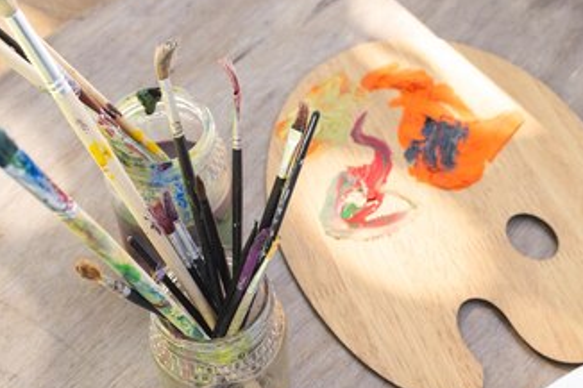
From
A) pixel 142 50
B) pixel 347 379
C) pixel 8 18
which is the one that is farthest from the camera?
pixel 142 50

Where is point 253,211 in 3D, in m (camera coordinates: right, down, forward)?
(-0.04, 0.02, 0.92)

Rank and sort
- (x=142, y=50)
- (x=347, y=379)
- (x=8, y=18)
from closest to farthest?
(x=8, y=18), (x=347, y=379), (x=142, y=50)

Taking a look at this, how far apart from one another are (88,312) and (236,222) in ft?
0.79

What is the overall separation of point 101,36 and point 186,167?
47 centimetres

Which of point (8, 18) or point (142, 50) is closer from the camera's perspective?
point (8, 18)

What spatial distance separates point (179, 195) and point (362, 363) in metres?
0.22

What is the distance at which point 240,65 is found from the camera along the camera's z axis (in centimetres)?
103

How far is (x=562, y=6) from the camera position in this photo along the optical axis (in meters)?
1.06

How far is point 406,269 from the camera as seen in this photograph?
88 cm

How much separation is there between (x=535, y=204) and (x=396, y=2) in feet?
0.96

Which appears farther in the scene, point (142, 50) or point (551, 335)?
point (142, 50)

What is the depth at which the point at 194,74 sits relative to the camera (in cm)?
102

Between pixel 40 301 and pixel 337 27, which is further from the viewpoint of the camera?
pixel 337 27

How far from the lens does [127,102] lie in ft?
2.60

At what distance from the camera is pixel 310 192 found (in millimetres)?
934

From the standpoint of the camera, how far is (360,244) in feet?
2.94

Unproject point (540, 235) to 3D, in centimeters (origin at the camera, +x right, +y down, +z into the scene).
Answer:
(23, 4, 90)

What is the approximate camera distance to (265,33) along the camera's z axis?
1.05 meters

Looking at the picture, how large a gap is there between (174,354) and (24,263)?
0.26 meters

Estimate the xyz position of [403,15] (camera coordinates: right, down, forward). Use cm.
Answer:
(12, -19, 106)

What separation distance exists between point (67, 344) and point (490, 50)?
52 centimetres

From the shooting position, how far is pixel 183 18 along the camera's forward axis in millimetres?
1070
